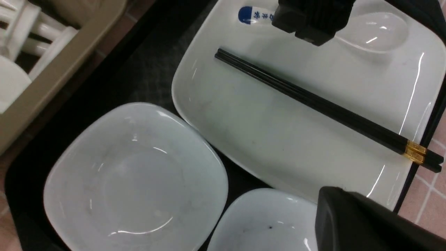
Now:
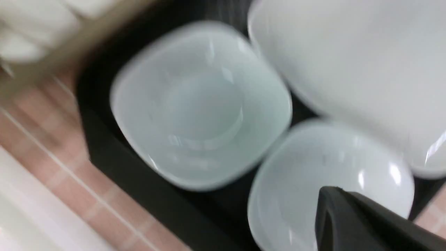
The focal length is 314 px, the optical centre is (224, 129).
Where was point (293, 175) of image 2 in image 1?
[240, 241]
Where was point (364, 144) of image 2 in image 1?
[302, 198]
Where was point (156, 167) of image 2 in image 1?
out of view
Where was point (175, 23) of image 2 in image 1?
[107, 110]
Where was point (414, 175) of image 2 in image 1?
hidden
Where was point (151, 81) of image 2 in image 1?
[86, 171]
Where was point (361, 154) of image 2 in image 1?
[302, 209]
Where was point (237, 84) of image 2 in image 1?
[174, 160]
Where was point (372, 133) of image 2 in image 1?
[309, 186]
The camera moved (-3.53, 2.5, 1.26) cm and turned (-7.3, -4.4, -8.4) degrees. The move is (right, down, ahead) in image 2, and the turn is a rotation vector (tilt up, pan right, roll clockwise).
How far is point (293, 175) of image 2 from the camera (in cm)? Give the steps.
Match in image 1: (240, 241)
Lens distortion: small
Corrected for the turn = (240, 241) rotated by (7.3, 4.4, 8.4) degrees = (250, 201)
Disparity in x = 250 - 293 = -43 px
Pixels from centre = 250 - 224 = 26 px
Depth = (focal length * move right - pixels from centre * move ahead) / disparity = (314 * (-3.53) - 26 * 1.26) / (-43) = (-1108.42 - 32.76) / (-43) = -1141.18 / (-43) = 26.5 cm
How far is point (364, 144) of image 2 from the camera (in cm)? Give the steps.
Match in image 1: (302, 198)
Lens distortion: small
Corrected for the turn = (302, 198) rotated by (7.3, 4.4, 8.4) degrees = (318, 170)
Disparity in x = 318 - 364 = -46 px
Pixels from centre = 318 - 224 = 94 px
Depth = (focal length * move right - pixels from centre * move ahead) / disparity = (314 * (-3.53) - 94 * 1.26) / (-46) = (-1108.42 - 118.44) / (-46) = -1226.86 / (-46) = 26.7 cm
